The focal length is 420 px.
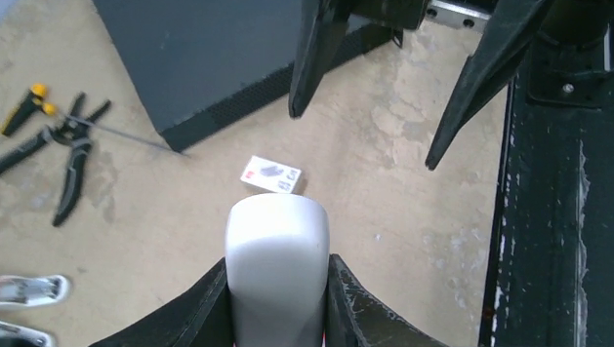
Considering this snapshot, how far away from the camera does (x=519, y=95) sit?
0.44 m

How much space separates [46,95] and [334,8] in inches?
18.70

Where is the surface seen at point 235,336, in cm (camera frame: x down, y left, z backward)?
(4.9, 2.2, -12.4)

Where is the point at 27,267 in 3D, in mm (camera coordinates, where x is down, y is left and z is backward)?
(95, 281, -413)

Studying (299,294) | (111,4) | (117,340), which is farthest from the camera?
(111,4)

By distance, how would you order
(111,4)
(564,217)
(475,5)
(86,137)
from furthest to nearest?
(111,4), (86,137), (564,217), (475,5)

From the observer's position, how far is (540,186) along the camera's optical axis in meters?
0.38

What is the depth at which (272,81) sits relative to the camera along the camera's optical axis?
0.45 metres

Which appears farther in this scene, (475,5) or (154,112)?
(154,112)

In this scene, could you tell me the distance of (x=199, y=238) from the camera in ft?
1.33

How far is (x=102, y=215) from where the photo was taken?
43.2 centimetres

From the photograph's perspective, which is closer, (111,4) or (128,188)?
(128,188)

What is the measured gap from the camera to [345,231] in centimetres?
39.0

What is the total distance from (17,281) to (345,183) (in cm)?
32.6

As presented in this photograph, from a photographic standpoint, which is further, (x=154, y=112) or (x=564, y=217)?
(x=154, y=112)

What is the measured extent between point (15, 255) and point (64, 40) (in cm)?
31.1

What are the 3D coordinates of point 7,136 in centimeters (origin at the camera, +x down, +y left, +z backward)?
(-4.4, 36.0, -50.0)

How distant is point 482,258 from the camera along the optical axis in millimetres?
362

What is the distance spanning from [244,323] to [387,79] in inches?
15.64

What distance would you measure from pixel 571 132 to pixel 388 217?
19.7 cm

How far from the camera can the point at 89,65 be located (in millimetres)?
547

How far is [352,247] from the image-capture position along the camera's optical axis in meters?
0.38

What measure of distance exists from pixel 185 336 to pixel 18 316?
41.3 cm
